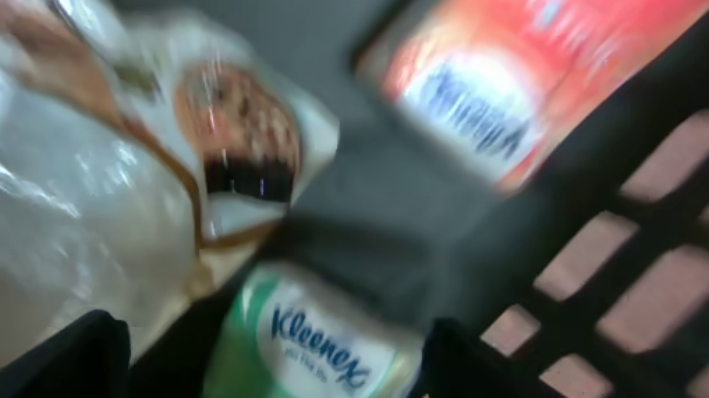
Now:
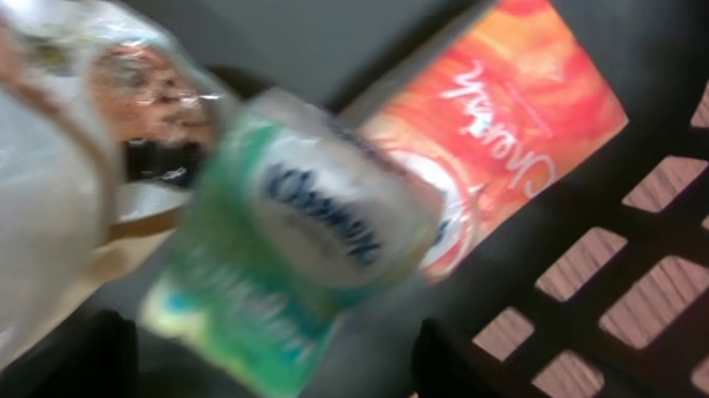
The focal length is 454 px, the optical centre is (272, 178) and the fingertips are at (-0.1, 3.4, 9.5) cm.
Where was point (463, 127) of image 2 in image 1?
[525, 23]
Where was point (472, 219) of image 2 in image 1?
[546, 124]
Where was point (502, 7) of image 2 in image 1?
out of view
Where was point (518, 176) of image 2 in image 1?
[597, 68]
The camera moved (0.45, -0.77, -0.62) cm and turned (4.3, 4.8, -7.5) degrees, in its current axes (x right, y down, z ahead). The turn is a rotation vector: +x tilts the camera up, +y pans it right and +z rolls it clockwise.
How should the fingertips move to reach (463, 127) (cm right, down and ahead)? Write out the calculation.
Match in image 1: (525, 23)
Lens distortion: small
Without the rotation = (525, 23) rotated by (-4.3, -4.8, 7.5) degrees = (488, 95)
Parallax in y = 95 − 127 = -32 px
Pixels from centre = 95 − 178 = -83 px
Depth = (focal length × move down − pixels from centre × move ahead) / parallax = (454 × (-0.77) − (-83) × (-0.62)) / (-32) = (-349.58 − 51.46) / (-32) = -401.04 / (-32) = 12.5 cm
Right of the camera = (x − centre x) × depth / focal length = (463 − 272) × 12.5 / 454 = 5.3 cm
Down from the camera = (y − centre y) × depth / focal length = (127 − 178) × 12.5 / 454 = -1.4 cm
Offset = (right, down, depth) − fingertips = (5.3, -1.4, 12.5) − (-0.1, 3.4, 9.5) = (5.4, -4.8, 3.0) cm
Would closing now pinch that exact spot? no
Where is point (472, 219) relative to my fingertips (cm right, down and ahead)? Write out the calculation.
Match in image 1: (546, 124)
Lens distortion: small
Without the rotation = (546, 124) rotated by (-4.3, -4.8, 7.5) degrees = (498, 192)
Parallax in y = 192 − 219 = -27 px
Pixels from centre = 192 − 178 = 14 px
Depth = (focal length × move down − pixels from centre × move ahead) / parallax = (454 × (-0.77) − 14 × (-0.62)) / (-27) = (-349.58 − (-8.68)) / (-27) = -340.9 / (-27) = 12.6 cm
Right of the camera = (x − centre x) × depth / focal length = (472 − 272) × 12.6 / 454 = 5.6 cm
Down from the camera = (y − centre y) × depth / focal length = (219 − 178) × 12.6 / 454 = 1.1 cm
Offset = (right, down, depth) − fingertips = (5.6, 1.1, 12.6) − (-0.1, 3.4, 9.5) = (5.7, -2.3, 3.1) cm
Would closing now pinch that exact spot? no
